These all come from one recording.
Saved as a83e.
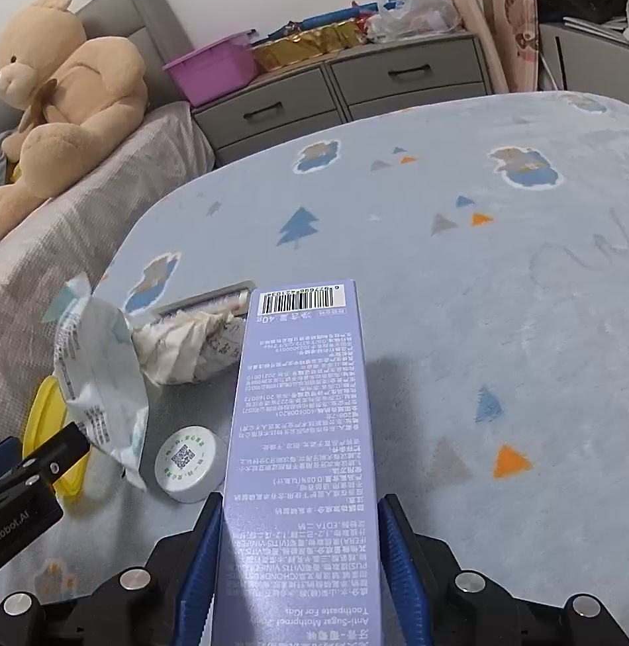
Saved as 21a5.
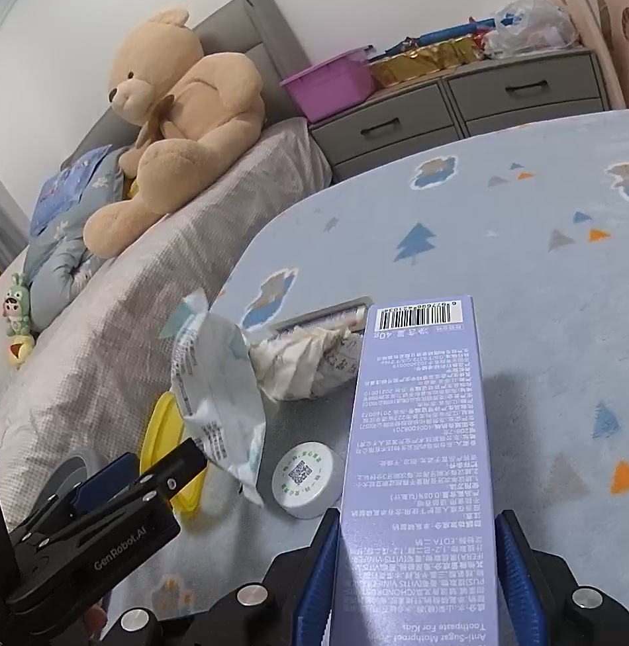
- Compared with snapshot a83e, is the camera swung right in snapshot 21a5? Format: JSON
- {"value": "no"}
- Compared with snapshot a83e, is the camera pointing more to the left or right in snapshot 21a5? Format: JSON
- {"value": "left"}
